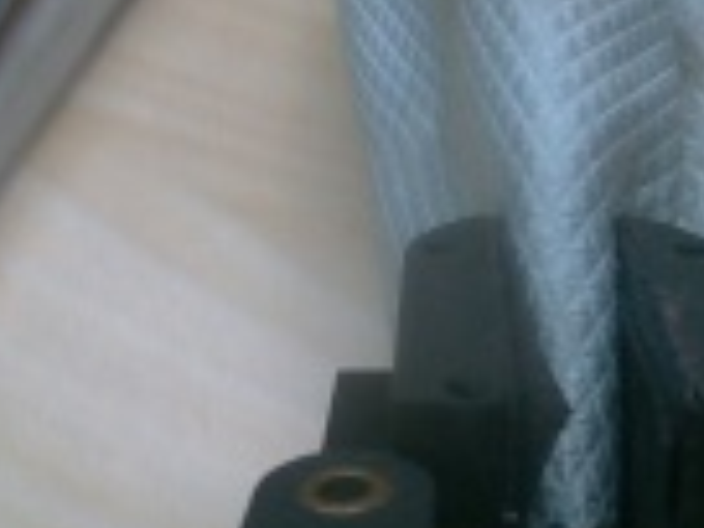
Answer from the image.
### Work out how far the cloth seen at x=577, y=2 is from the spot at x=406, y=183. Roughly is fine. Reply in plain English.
Between the cloth seen at x=577, y=2 and the spot at x=406, y=183, the distance is 0.04 meters.

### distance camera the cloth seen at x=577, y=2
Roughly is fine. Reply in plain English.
The estimated depth of the cloth seen at x=577, y=2 from the camera is 0.10 meters.

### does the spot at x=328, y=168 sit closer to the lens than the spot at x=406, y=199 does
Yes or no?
no

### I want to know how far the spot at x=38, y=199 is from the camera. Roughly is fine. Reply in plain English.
The spot at x=38, y=199 appears at a camera distance of 0.19 meters.

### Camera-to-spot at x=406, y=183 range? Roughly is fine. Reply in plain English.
Measured from the camera, the spot at x=406, y=183 is 0.14 meters away.

